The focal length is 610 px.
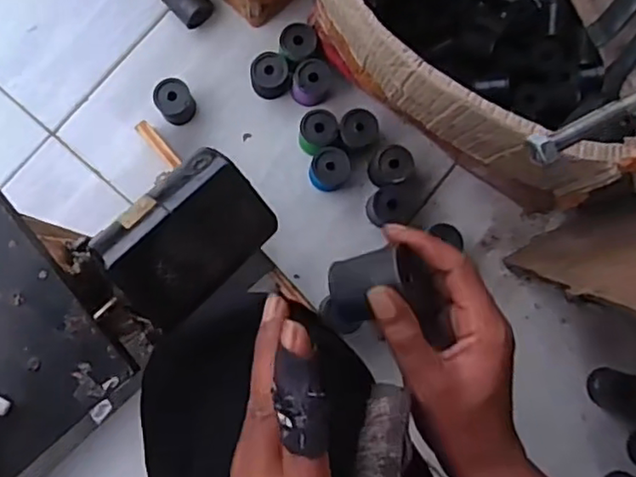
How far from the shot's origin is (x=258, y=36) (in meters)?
0.743

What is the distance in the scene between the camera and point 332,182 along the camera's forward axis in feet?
2.287

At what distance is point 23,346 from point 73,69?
0.502 metres

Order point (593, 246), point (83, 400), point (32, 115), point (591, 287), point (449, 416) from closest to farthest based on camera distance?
point (83, 400)
point (449, 416)
point (591, 287)
point (593, 246)
point (32, 115)

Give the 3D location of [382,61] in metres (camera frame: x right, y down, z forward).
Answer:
(0.058, -0.164, 0.559)

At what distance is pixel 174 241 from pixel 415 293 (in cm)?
17.3

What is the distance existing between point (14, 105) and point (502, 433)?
0.645 m

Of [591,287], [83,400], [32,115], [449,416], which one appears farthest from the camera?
[32,115]

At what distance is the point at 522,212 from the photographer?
2.447 feet

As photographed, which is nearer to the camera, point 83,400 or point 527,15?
point 83,400

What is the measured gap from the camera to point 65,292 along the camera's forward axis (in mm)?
333

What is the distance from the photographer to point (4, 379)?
327mm

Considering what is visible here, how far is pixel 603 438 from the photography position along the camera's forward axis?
0.739 metres

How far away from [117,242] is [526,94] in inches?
19.70

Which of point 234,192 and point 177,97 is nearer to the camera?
point 234,192

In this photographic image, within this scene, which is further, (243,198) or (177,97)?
(177,97)

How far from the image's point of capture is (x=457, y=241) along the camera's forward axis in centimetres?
70.1

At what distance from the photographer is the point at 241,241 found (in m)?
0.341

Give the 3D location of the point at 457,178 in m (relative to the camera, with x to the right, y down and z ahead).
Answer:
(0.164, -0.075, 0.746)

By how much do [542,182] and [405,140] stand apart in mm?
172

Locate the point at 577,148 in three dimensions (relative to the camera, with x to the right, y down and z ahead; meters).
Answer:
(0.222, -0.080, 0.543)

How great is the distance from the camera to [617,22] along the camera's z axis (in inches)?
15.18

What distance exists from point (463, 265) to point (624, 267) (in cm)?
24.4
